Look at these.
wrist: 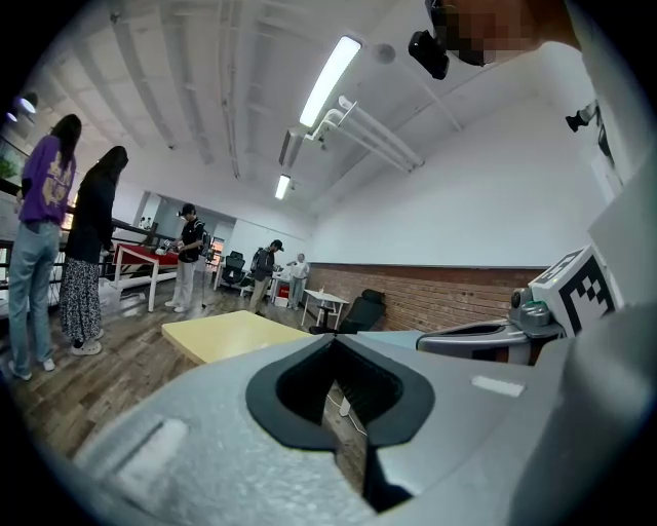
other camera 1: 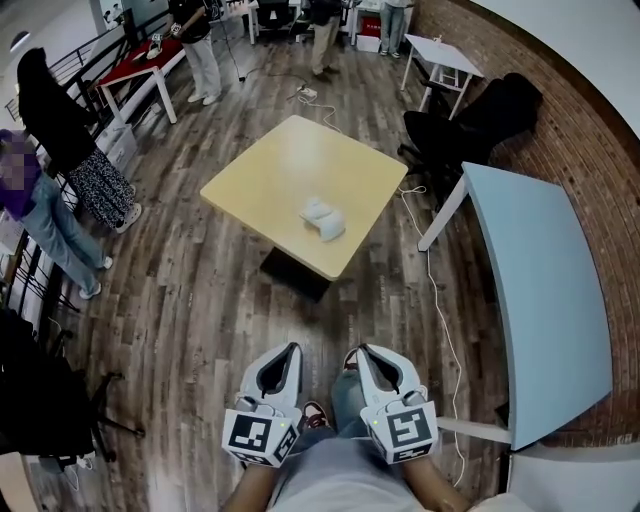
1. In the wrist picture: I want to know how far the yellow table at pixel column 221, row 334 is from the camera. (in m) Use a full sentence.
The camera sees the yellow table at pixel column 221, row 334 at a depth of 0.55 m.
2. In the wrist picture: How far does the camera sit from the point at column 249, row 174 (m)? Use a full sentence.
The point at column 249, row 174 lies at roughly 4.10 m from the camera.
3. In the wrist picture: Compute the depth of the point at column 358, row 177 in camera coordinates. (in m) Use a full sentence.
The estimated depth of the point at column 358, row 177 from the camera is 2.88 m.
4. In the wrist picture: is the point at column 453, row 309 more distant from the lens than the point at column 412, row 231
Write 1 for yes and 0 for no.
0
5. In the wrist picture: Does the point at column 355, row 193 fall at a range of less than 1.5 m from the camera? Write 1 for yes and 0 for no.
0
